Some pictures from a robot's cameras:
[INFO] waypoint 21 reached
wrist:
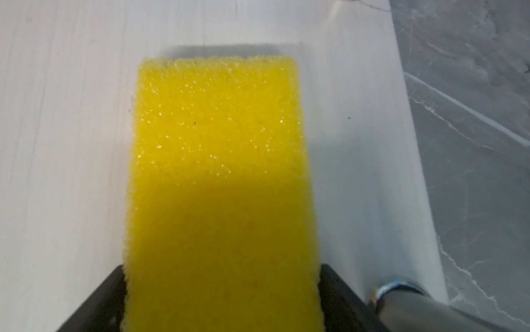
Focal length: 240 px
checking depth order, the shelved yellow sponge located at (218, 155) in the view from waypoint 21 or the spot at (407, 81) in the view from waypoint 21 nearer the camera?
The shelved yellow sponge located at (218, 155) in the view from waypoint 21
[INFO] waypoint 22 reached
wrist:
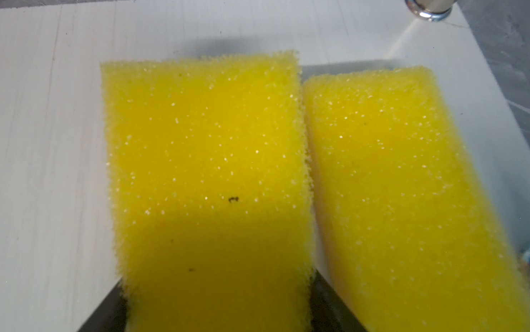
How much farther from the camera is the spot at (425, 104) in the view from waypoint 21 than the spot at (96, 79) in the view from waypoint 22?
3.3 in
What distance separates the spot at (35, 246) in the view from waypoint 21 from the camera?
3.6 in
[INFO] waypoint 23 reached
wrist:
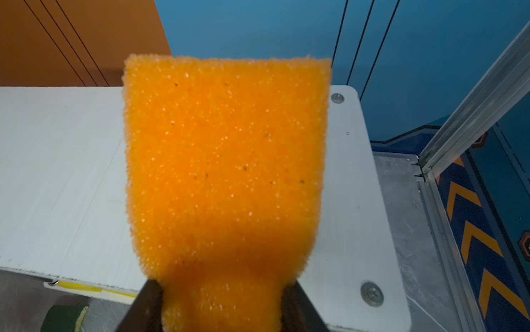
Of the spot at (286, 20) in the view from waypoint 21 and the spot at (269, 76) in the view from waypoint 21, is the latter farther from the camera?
No
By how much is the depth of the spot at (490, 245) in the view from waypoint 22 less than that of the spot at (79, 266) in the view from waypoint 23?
2.0 in
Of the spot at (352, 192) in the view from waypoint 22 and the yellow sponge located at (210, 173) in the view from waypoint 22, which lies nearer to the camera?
The yellow sponge located at (210, 173) in the view from waypoint 22
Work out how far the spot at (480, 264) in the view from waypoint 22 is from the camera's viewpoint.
4.6 in
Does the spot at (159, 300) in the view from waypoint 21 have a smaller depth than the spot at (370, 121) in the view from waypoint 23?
Yes
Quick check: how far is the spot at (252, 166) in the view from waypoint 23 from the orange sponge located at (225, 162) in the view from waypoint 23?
0.4 in
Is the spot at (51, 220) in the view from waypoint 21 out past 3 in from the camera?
Yes
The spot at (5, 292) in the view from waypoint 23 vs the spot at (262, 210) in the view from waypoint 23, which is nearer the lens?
The spot at (262, 210) in the view from waypoint 23
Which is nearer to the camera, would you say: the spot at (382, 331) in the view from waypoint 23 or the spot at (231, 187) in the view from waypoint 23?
The spot at (231, 187) in the view from waypoint 23
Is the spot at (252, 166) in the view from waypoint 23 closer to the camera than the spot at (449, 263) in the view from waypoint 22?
Yes
